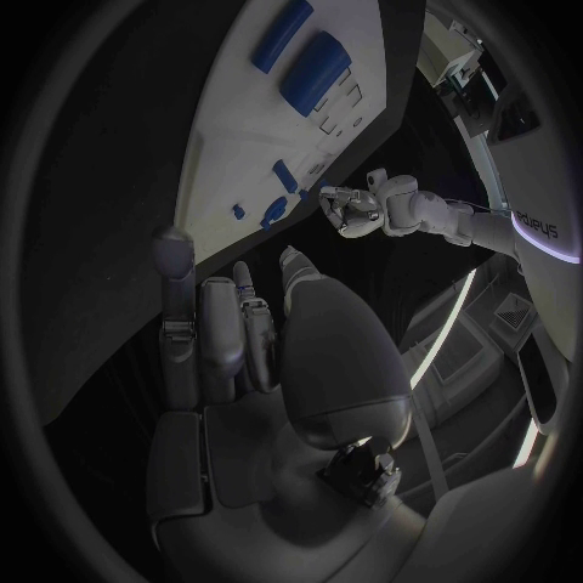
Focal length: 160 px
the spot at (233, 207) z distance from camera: 19.9 cm
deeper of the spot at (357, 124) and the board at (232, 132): the spot at (357, 124)
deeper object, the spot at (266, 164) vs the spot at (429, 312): the spot at (429, 312)
